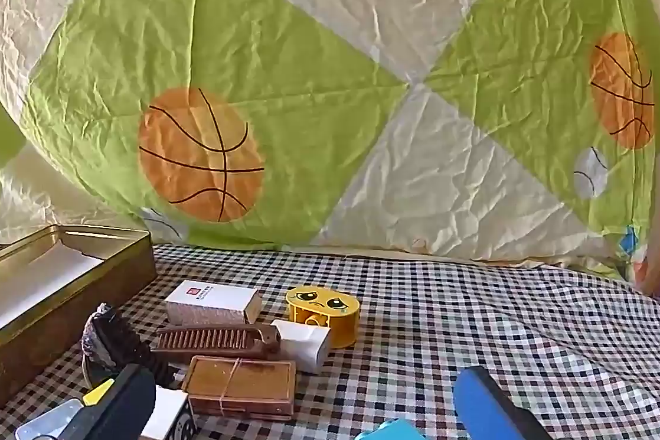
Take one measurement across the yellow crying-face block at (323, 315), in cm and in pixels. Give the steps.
Actual span ≈ 5.8 cm
Opposite edges: (288, 305), (357, 326)
Span in the image = √((357 - 288)² + (326 - 305)²) = 72 px
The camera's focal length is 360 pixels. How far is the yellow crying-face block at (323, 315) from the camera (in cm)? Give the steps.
Distance from the camera = focal length × actual span / span in the image = 360 × 5.8 / 72 = 29.0 cm
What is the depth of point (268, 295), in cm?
36.4
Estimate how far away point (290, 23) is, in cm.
32.6
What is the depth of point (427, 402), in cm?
22.4
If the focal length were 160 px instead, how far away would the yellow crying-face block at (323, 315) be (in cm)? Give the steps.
Distance from the camera = focal length × actual span / span in the image = 160 × 5.8 / 72 = 12.9 cm
